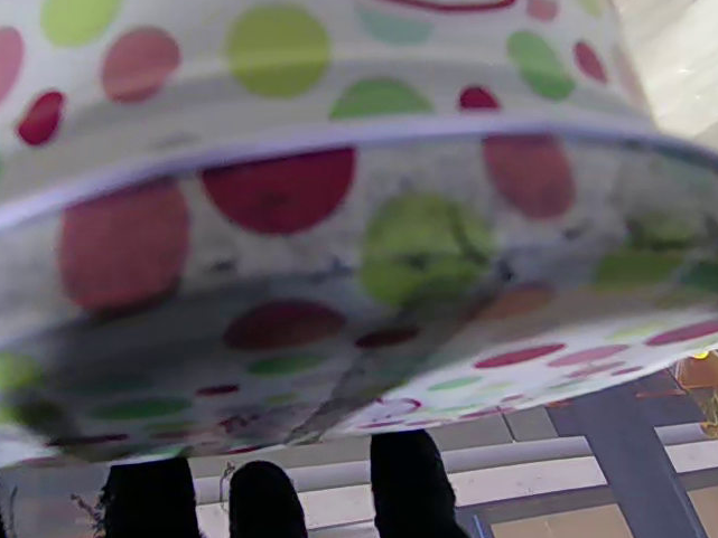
Q: Give the depth of pixel [594, 16] relative to the camera. Answer in millimeters. Leave out the unit.
A: 79
Q: How much distance separates the camera from pixel [623, 526] in millimeters? Leave out the unit.
A: 528
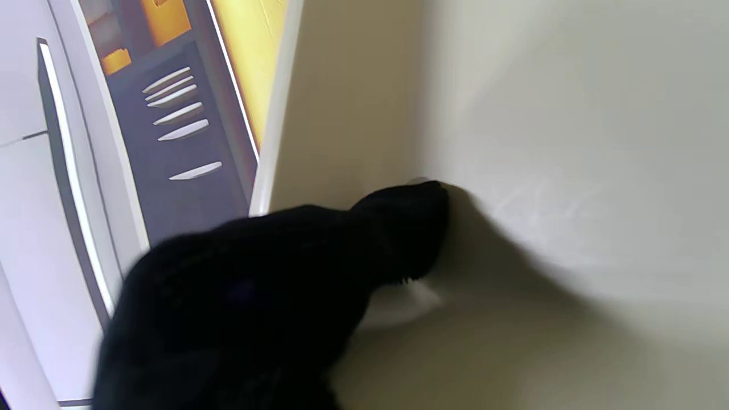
Q: Give the depth of pixel [173, 56] relative to the camera. Answer in millimeters. Leave out the unit.
A: 402
Q: How much distance separates the camera from pixel [232, 193] in millimeters? Leave out the unit.
A: 408
